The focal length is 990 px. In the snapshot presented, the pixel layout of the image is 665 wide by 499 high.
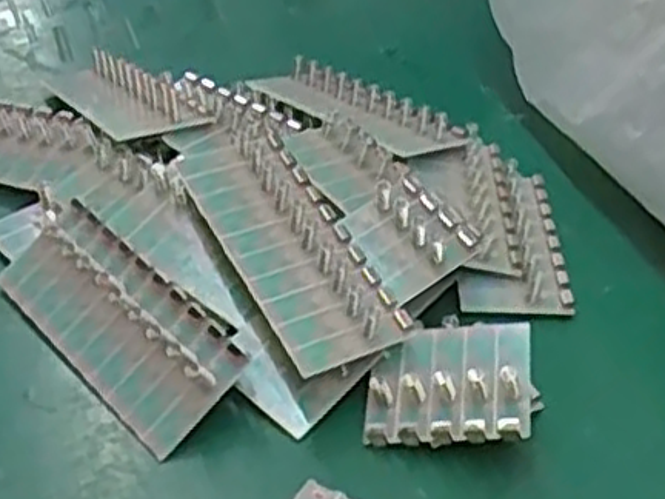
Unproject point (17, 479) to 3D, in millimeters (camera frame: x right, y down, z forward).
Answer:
(-72, 53, 233)

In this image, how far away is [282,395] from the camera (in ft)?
0.81

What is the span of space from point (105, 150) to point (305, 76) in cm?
9.0

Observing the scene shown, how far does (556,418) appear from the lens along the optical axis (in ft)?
0.81

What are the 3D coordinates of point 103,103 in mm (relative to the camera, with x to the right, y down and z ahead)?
(-79, -50, 349)

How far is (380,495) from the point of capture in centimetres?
23.0

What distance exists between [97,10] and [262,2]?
0.07 m

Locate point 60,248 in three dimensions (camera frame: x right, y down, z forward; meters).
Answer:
(-0.073, 0.000, 0.273)

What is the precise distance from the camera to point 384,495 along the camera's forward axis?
0.23 metres

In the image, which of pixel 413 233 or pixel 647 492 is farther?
pixel 413 233

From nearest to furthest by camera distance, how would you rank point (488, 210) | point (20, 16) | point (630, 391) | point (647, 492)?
1. point (647, 492)
2. point (630, 391)
3. point (488, 210)
4. point (20, 16)

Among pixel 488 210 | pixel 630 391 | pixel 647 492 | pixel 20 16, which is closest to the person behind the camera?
pixel 647 492

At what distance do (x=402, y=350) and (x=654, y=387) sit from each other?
69 millimetres

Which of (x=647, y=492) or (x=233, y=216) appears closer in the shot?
(x=647, y=492)

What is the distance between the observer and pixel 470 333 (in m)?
0.25

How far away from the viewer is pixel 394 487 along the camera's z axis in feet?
0.76

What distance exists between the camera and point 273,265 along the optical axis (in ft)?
0.85

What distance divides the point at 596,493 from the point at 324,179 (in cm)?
11.7

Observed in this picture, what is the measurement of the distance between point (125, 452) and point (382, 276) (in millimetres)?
78

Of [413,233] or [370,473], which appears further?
[413,233]

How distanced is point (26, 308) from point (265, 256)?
67 millimetres

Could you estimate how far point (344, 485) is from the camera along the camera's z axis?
0.23 metres

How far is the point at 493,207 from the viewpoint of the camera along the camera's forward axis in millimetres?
304
